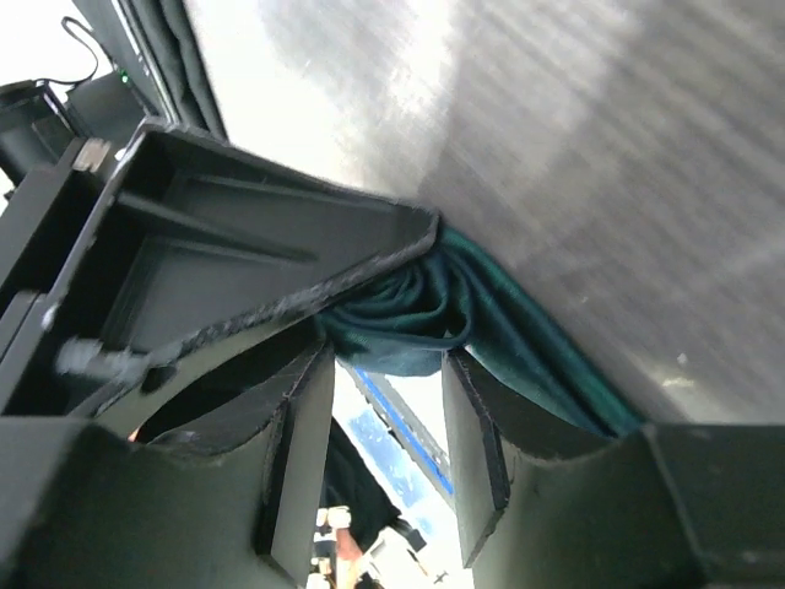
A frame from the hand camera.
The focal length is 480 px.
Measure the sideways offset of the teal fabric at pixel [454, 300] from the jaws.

0.8 in right

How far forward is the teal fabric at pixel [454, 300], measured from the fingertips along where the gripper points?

0.2 in

